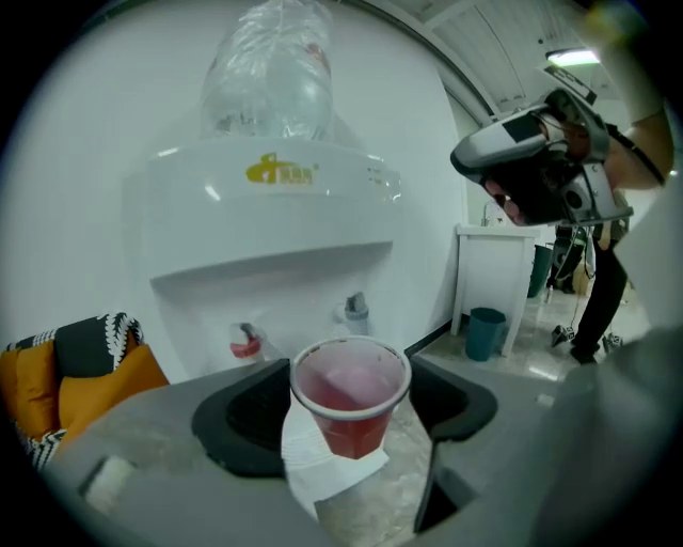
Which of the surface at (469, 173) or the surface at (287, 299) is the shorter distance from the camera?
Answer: the surface at (469, 173)
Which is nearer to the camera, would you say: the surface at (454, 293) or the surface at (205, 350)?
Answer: the surface at (205, 350)
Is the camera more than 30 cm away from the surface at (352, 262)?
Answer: yes
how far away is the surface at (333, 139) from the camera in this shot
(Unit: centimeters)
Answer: 48 cm
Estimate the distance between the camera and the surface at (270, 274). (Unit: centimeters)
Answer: 48 cm
